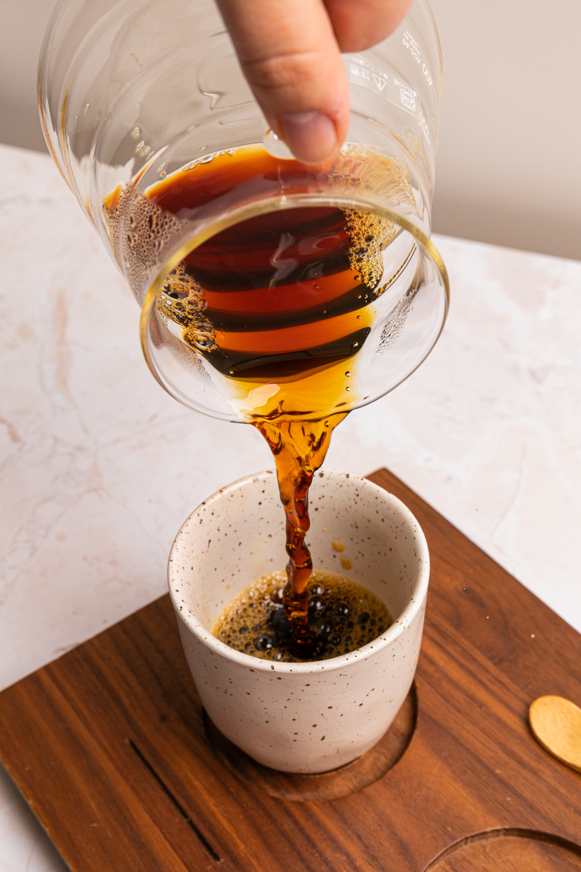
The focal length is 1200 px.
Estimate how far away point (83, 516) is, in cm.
51.9
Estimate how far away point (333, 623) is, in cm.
43.1
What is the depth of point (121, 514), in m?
0.521
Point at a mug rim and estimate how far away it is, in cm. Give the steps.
Pixel: (308, 664)
Opposite edges: (172, 602), (428, 578)
Size in pixels = √((428 − 172)² + (602 − 578)²) = 257 px
Real size ≈ 7.7 cm
Depth = focal length × real size ÷ size in pixels = 1200 × 7.7 ÷ 257 = 36.0 cm
